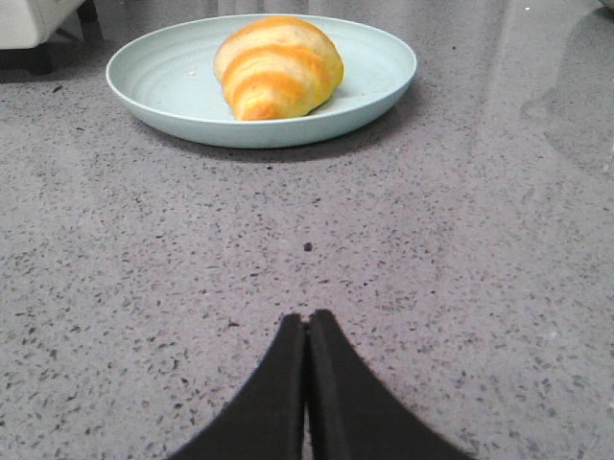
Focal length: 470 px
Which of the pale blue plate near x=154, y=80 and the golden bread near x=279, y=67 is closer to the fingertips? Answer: the golden bread
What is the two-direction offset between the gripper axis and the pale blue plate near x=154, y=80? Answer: 4.3 inches to the left and 1.8 inches up
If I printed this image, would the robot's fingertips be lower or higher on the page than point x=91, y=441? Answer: higher
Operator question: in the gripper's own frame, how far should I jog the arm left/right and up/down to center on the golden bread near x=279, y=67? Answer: 0.6 inches to the left and 2.3 inches up
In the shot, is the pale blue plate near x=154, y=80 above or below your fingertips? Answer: above
